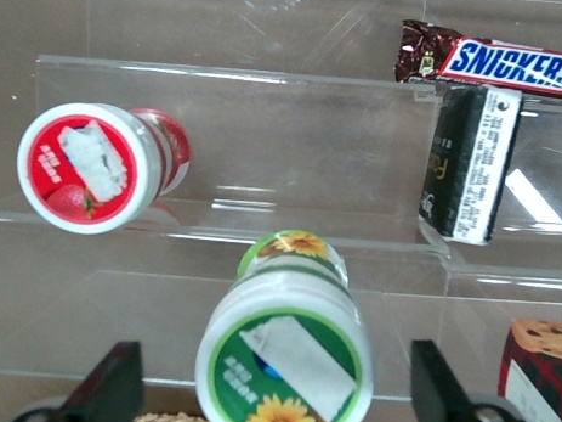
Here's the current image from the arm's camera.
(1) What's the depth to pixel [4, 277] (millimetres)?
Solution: The depth is 230 millimetres.
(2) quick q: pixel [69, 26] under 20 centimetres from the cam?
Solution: No.
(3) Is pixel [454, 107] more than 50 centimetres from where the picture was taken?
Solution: No.
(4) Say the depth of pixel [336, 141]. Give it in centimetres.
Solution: I'd estimate 29.1 centimetres.
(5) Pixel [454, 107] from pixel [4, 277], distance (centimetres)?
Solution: ~23.5 centimetres
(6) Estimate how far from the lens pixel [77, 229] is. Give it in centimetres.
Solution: About 20.0 centimetres.
